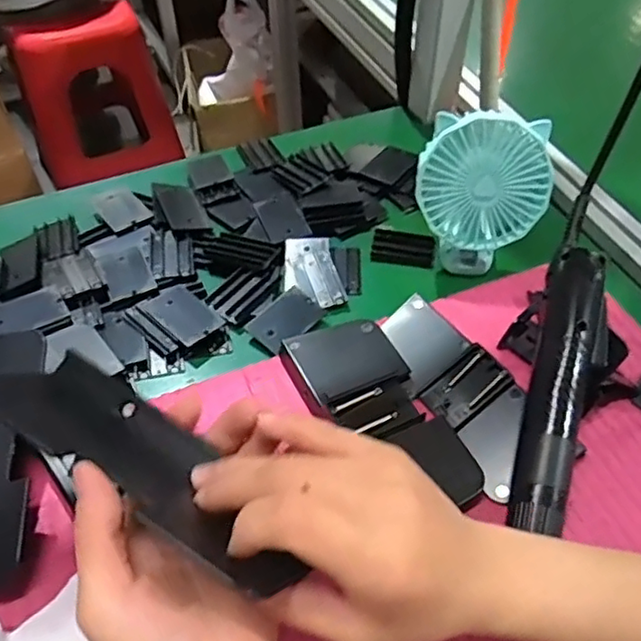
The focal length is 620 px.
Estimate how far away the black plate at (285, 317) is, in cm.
48.2
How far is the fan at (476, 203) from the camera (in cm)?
48.3
